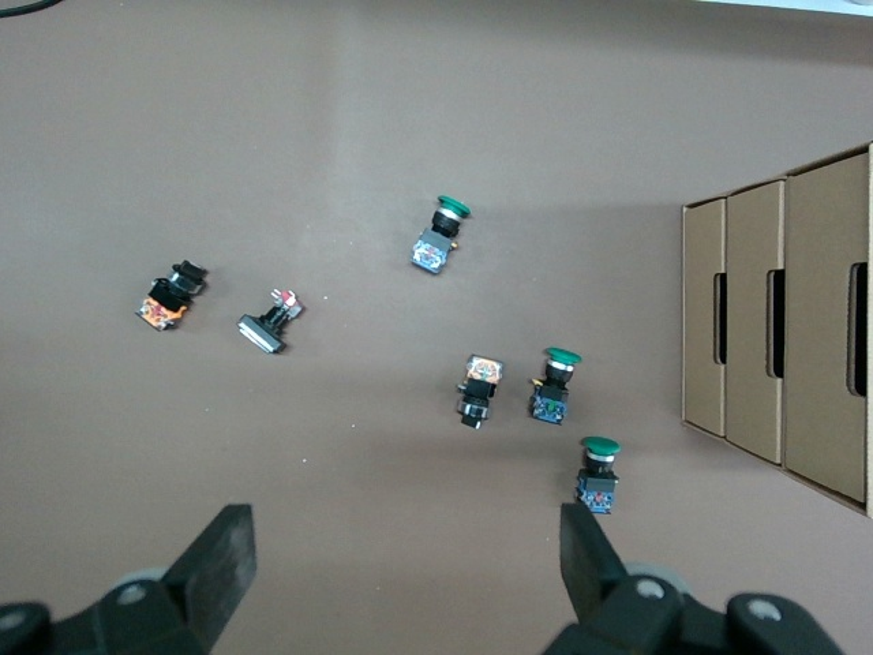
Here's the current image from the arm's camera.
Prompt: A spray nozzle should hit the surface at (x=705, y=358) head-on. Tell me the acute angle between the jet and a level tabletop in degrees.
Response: 1°

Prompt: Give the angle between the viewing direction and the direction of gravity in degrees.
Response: 3°

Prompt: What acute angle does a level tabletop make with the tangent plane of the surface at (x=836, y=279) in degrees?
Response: 90°

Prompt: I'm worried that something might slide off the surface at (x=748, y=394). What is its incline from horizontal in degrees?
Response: 89°

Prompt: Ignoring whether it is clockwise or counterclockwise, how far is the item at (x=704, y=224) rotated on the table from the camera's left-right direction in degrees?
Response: 89°

